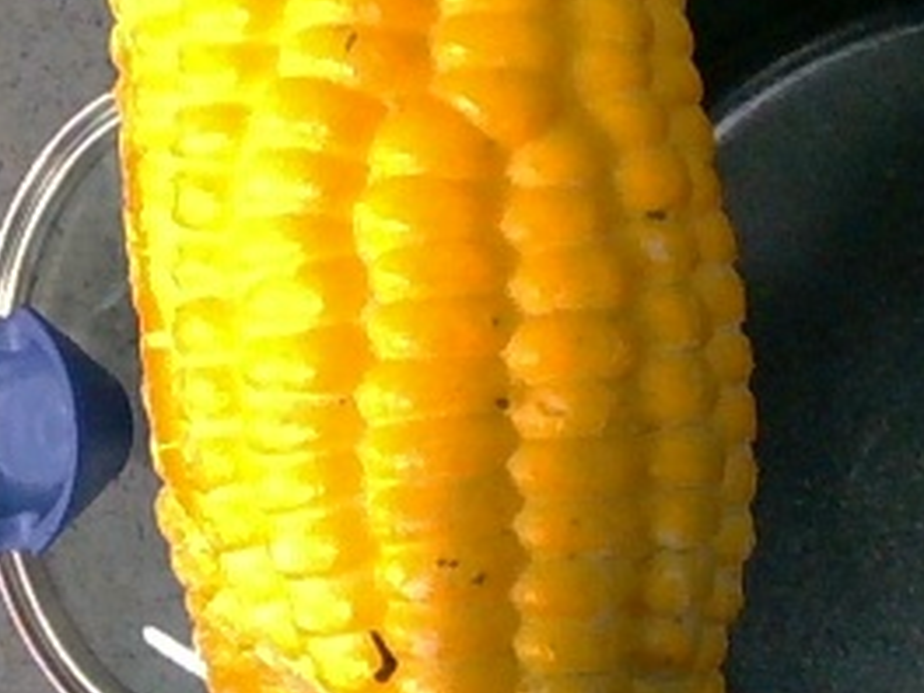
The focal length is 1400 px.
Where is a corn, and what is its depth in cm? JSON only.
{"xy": [446, 355], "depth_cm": 8.6}
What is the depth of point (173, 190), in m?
0.097
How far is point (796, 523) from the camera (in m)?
0.234
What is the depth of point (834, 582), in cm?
23.0
